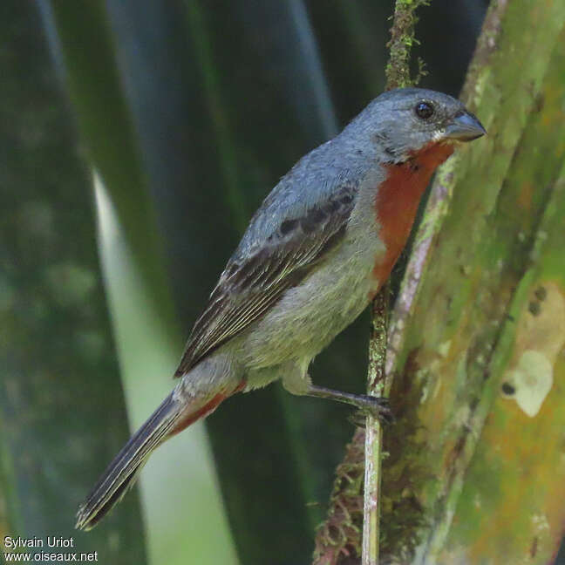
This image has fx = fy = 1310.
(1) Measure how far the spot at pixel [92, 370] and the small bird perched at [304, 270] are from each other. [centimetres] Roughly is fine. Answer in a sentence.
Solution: distance from the spot at pixel [92, 370] to the small bird perched at [304, 270] is roughly 6 cm
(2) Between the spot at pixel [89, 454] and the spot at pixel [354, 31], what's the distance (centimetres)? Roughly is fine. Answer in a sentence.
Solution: In the real scene, the spot at pixel [89, 454] and the spot at pixel [354, 31] are separated by 9 cm, point to point.
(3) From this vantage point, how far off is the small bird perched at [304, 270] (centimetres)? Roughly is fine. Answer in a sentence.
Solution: The small bird perched at [304, 270] is at a depth of 25 cm.
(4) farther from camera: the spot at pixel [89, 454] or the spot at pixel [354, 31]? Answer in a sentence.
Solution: Between the spot at pixel [89, 454] and the spot at pixel [354, 31], the object deeper in the scene is the spot at pixel [354, 31].
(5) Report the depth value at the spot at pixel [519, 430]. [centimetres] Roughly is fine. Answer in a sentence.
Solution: From where the picture was taken, the spot at pixel [519, 430] is about 19 cm away.
